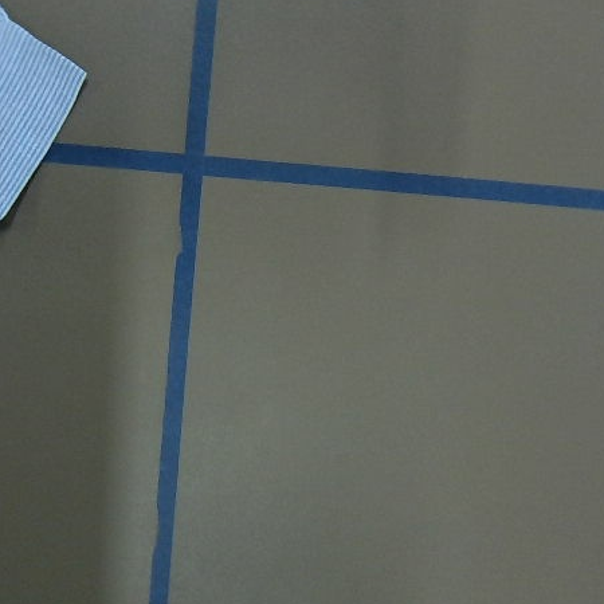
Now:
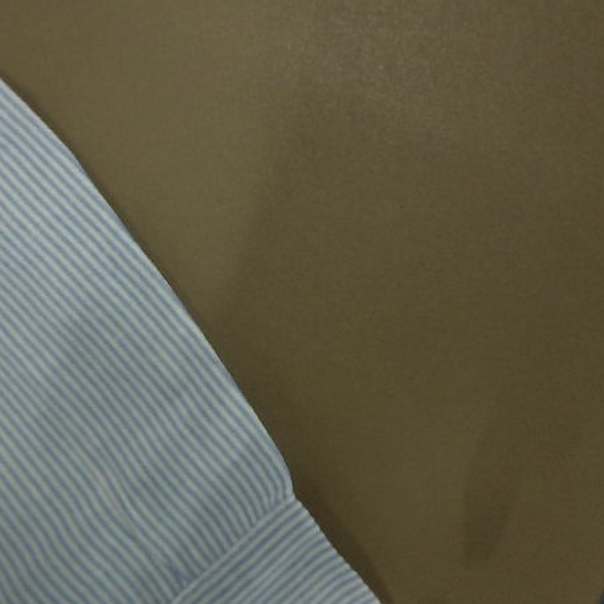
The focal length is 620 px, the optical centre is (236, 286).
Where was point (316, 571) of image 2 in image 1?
[34, 56]
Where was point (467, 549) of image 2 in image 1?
[109, 22]
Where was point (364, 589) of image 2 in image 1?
[60, 57]
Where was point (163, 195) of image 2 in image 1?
out of view
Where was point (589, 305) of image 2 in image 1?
out of view
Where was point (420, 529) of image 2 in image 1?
[81, 19]
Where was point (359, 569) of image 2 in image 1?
[57, 50]
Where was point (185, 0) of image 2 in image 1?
out of view
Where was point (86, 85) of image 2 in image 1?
out of view
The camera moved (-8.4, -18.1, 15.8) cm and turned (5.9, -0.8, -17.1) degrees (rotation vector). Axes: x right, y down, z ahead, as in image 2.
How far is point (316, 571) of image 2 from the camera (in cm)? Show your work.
Match in image 1: (34, 56)
Lens distortion: small
With the camera's turn undone = (34, 56) rotated by (-5.9, 0.8, 17.1) degrees = (115, 81)
Disparity in y = 81 - 571 = -490 px
Pixels from centre = 81 - 286 = -205 px
Depth = (focal length × move down - pixels from centre × move ahead) / disparity = (620 × (-18.1) - (-205) × 15.8) / (-490) = (-11222 - (-3239)) / (-490) = -7983 / (-490) = 16.3 cm
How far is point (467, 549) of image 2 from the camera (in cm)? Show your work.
Match in image 1: (109, 22)
Lens distortion: small
With the camera's turn undone = (109, 22) rotated by (-5.9, 0.8, 17.1) degrees = (193, 71)
Disparity in y = 71 - 549 = -478 px
Pixels from centre = 71 - 286 = -215 px
Depth = (focal length × move down - pixels from centre × move ahead) / disparity = (620 × (-18.1) - (-215) × 15.8) / (-478) = (-11222 - (-3397)) / (-478) = -7825 / (-478) = 16.4 cm
